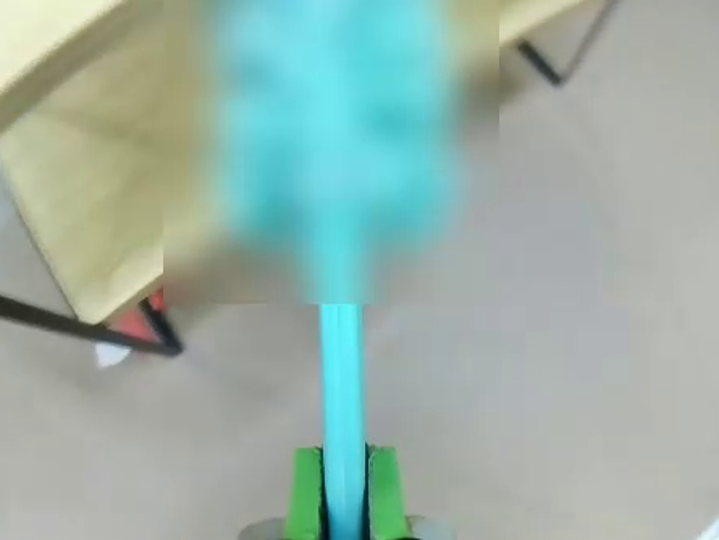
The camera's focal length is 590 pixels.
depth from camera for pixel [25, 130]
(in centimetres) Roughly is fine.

approx. 31cm

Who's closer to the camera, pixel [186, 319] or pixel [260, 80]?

pixel [260, 80]

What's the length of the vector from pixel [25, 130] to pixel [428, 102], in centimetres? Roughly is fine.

approx. 29cm

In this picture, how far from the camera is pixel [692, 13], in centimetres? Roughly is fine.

approx. 52cm

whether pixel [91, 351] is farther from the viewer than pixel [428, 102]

yes

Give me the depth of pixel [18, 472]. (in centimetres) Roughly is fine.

approx. 42cm

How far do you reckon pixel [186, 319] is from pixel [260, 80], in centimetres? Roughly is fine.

approx. 36cm

